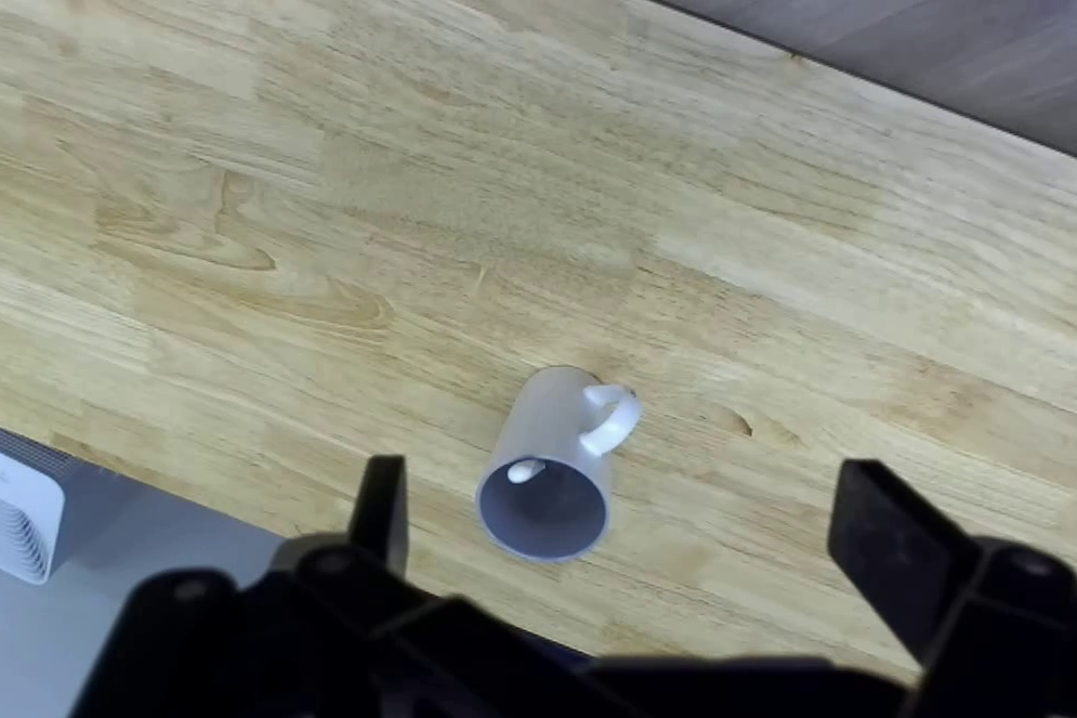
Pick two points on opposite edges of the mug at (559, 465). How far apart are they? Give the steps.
Actual size ≈ 7.4 cm
Opposite edges: (498, 442), (609, 485)
Size in pixels = sqrt((609 - 498)^2 + (485 - 442)^2) = 119 px
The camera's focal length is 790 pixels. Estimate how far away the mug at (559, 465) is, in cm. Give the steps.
Distance = focal length * actual size / size in pixels = 790 * 7.4 / 119 = 49.1 cm
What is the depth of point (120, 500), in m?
1.34
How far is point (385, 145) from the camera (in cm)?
52.9
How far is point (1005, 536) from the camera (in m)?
0.58
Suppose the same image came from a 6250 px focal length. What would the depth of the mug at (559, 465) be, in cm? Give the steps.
Distance = focal length * actual size / size in pixels = 6250 * 7.4 / 119 = 388.7 cm
